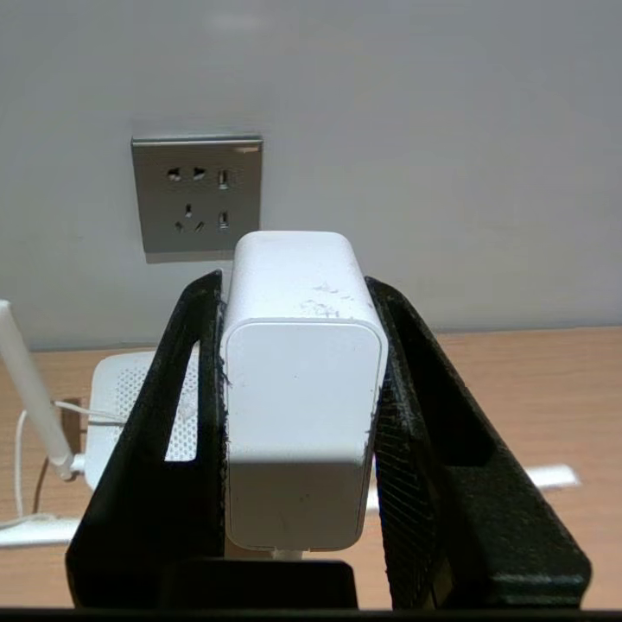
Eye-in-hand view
If a robot told to pick up whichever of the wall socket at (197, 195) or the adapter at (301, 406) is on the left grabbed the wrong one, which did it grab?
A. the wall socket B. the adapter
B
Which direction would be a mistaken instruction for sliding from the wall socket at (197, 195) over to the adapter at (301, 406) in this image, left or right?
A. left B. right
A
Suppose the image is a map with north at the top. Is the wall socket at (197, 195) north of the adapter at (301, 406)?
A. yes B. no
A
